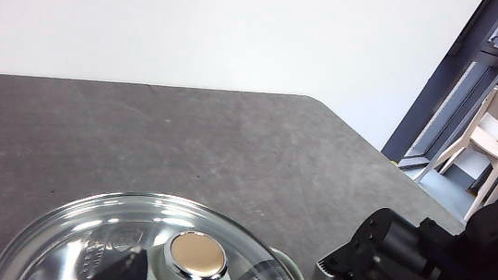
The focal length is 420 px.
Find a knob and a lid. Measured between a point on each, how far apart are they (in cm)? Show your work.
Knob: pixel (197, 258), depth ~ 28.0 cm
Lid: pixel (60, 258), depth ~ 31.7 cm
Offset in the image plane ~ 10.8 cm
Depth offset = 31.7 - 28.0 = 3.7 cm
Straight-line distance = sqrt(offset in the image plane**2 + depth offset**2) = sqrt(10.8**2 + 3.7**2) = 11.4 cm
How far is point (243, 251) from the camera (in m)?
0.40
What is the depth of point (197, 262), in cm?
27.7
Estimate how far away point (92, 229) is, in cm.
34.8
